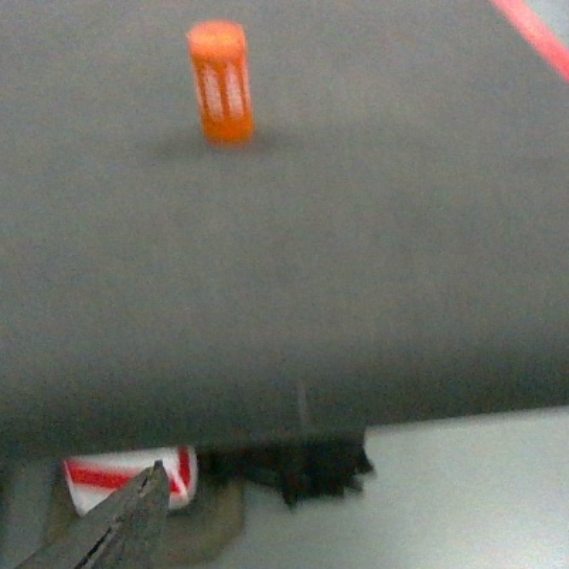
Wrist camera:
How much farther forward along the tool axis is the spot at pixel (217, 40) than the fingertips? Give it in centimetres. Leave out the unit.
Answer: 41.7
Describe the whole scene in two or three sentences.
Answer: A small upright cylinder with pale vertical marks stands on a broad dark grey surface. Below the near edge of that surface are a white item with bright markings and a black object with a jagged edge, against a pale background. The picture is rather blurry.
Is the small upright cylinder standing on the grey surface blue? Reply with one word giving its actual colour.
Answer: Orange
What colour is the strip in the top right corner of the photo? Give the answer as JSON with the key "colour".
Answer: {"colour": "red"}
